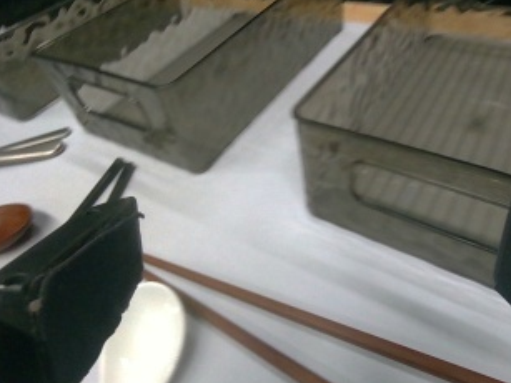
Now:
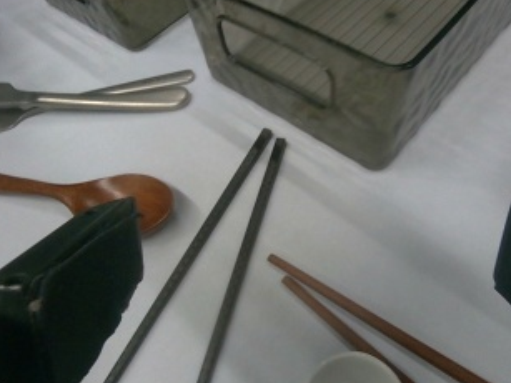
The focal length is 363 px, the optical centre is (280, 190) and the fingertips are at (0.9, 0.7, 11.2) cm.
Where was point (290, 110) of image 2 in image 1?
[139, 143]
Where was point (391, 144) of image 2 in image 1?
[203, 149]
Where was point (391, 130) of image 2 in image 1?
[194, 137]
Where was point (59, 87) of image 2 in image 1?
out of view
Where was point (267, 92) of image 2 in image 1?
[117, 131]
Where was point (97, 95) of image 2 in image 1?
out of view
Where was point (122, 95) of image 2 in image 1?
[7, 152]
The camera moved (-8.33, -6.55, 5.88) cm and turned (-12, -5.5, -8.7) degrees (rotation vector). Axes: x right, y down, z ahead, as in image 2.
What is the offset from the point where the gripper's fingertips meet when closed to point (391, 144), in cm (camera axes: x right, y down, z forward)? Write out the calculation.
Same point in image 1: (203, 149)
Lens distortion: small
With the camera's turn undone = (203, 149) rotated by (12, 5.5, 8.7) degrees = (249, 61)
Disparity in x = 249 - 391 = -142 px
Pixels from centre = 249 - 280 = -31 px
Depth = (focal length * move right - pixels from centre * move ahead) / disparity = (363 * (-8.33) - (-31) * 5.88) / (-142) = (-3023.79 - (-182.28)) / (-142) = -2841.51 / (-142) = 20.0 cm
Right of the camera = (x - centre x) * depth / focal length = (391 - 280) * 20.0 / 363 = 6.1 cm
Down from the camera = (y - centre y) * depth / focal length = (144 - 190) * 20.0 / 363 = -2.5 cm
From the fingertips = (right, down, depth) - fingertips = (6.1, -2.5, 20.0) - (0.9, 0.7, 11.2) = (5.2, -3.2, 8.8) cm
Between the fingers? no
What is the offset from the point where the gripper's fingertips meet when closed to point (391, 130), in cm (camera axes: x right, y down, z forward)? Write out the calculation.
Same point in image 1: (194, 137)
Lens distortion: small
With the camera's turn undone = (194, 137) rotated by (12, 5.5, 8.7) degrees = (241, 47)
Disparity in x = 241 - 391 = -150 px
Pixels from centre = 241 - 280 = -39 px
Depth = (focal length * move right - pixels from centre * move ahead) / disparity = (363 * (-8.33) - (-39) * 5.88) / (-150) = (-3023.79 - (-229.32)) / (-150) = -2794.47 / (-150) = 18.6 cm
Right of the camera = (x - centre x) * depth / focal length = (391 - 280) * 18.6 / 363 = 5.7 cm
Down from the camera = (y - centre y) * depth / focal length = (130 - 190) * 18.6 / 363 = -3.1 cm
From the fingertips = (right, down, depth) - fingertips = (5.7, -3.1, 18.6) - (0.9, 0.7, 11.2) = (4.8, -3.8, 7.4) cm
Between the fingers? no
